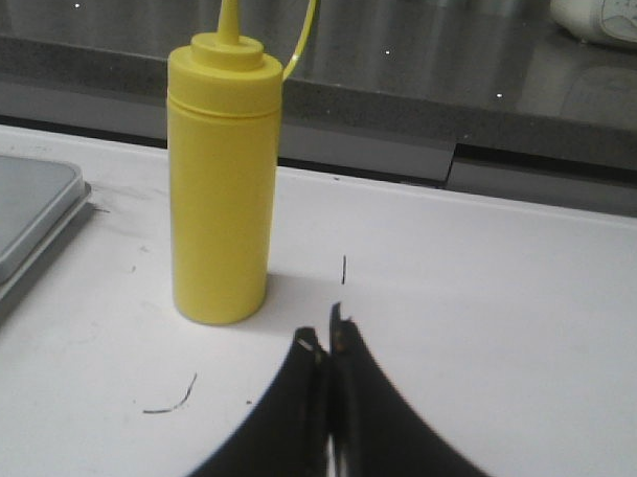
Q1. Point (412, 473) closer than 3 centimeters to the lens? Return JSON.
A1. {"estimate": false}

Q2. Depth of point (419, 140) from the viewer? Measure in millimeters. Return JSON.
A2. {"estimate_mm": 529}

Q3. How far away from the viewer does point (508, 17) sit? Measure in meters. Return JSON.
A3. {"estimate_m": 1.043}

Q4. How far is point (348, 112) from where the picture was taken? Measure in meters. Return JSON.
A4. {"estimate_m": 0.509}

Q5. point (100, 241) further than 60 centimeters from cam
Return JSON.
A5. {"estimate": false}

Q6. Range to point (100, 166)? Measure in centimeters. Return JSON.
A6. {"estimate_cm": 50.0}

